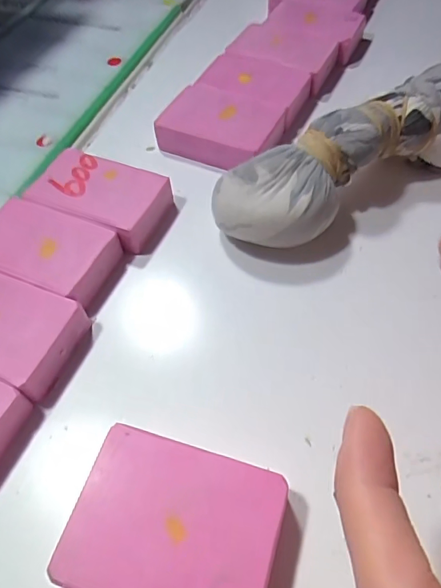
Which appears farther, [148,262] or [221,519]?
[148,262]

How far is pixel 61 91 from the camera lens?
31.4cm

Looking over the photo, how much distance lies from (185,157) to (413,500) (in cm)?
22.0

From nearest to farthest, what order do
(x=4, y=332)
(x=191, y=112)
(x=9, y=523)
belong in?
(x=9, y=523)
(x=4, y=332)
(x=191, y=112)

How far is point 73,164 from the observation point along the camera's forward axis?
0.255 m

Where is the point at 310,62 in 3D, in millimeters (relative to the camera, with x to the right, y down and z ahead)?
(62, -159, 308)

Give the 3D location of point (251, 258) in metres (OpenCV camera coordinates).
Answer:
(0.016, -0.018, 0.236)

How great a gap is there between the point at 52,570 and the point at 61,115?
0.270 meters

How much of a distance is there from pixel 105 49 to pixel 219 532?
338mm

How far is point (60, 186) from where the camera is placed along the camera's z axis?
246 millimetres

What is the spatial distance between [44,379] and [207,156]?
0.527 feet

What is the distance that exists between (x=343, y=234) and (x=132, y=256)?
0.373ft

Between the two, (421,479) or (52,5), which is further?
(52,5)

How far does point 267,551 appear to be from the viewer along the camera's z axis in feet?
0.484

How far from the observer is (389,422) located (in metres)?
0.186

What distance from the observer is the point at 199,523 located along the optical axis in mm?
150

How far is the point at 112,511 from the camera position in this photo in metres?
0.153

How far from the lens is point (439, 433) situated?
0.182 metres

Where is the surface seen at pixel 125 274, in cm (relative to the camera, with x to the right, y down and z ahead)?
(-5.0, -1.0, 23.4)

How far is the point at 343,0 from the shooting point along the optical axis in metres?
0.355

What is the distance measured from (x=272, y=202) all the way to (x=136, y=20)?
25.1 cm

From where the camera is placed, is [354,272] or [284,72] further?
[284,72]

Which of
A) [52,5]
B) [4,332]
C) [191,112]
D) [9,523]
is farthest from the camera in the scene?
[52,5]
